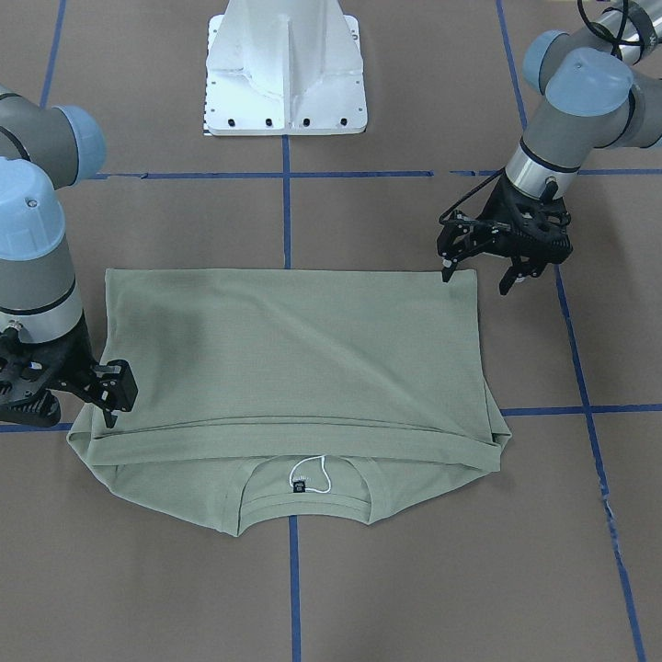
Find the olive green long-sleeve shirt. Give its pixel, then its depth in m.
(357, 393), 0.840 m
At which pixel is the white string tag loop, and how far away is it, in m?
(298, 486), 0.790 m
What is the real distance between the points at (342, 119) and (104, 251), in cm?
43.1
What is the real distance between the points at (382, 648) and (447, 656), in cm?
7.4
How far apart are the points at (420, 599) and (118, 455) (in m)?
0.405
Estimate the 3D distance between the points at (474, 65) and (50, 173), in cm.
80.0
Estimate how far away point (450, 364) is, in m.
0.856
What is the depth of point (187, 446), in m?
0.802
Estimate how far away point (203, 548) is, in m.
0.762
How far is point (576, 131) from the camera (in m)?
0.670
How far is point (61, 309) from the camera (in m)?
0.556
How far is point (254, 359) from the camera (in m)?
0.857
